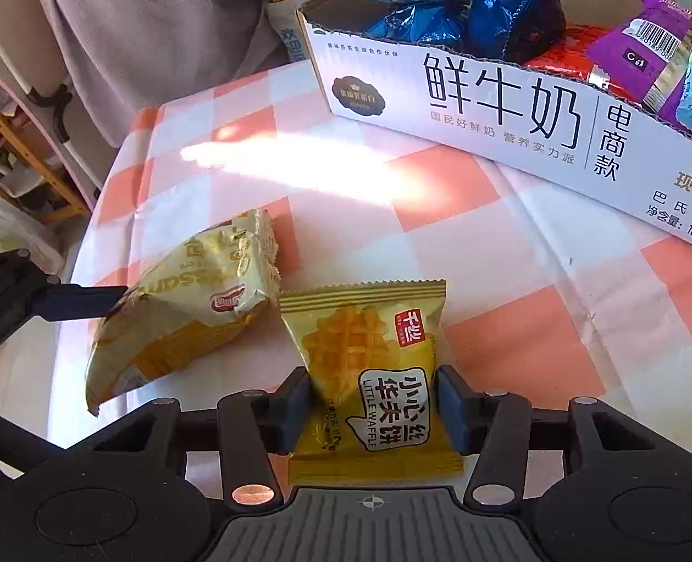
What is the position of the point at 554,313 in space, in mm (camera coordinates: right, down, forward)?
(92, 15, 166)

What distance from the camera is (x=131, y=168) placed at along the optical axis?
0.316 meters

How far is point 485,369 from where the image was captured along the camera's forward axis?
16.4cm

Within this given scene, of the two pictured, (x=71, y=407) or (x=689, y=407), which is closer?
(x=689, y=407)

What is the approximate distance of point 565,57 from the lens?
173mm

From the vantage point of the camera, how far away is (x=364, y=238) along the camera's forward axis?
0.214 m

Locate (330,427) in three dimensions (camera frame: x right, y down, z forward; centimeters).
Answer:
(-0.6, 4.8, 12.9)

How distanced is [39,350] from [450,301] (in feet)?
3.044

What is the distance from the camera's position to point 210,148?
297 mm

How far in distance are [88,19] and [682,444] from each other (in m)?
0.804

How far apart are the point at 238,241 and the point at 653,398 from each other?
0.204m

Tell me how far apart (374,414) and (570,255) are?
12.3 cm

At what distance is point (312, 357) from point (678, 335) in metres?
0.163

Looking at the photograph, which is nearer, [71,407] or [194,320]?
[194,320]

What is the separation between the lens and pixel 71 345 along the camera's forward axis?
0.806 ft

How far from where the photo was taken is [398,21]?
0.722 ft

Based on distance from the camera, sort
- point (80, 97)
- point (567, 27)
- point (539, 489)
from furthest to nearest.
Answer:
point (80, 97) > point (567, 27) > point (539, 489)

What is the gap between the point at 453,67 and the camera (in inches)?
6.93

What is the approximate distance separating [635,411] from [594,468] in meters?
0.114

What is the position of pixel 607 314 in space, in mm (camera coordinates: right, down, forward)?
(117, 16, 158)

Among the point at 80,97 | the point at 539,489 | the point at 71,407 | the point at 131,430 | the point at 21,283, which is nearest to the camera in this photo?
the point at 131,430

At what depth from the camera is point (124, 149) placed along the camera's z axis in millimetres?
336

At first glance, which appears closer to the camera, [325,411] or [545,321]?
[325,411]
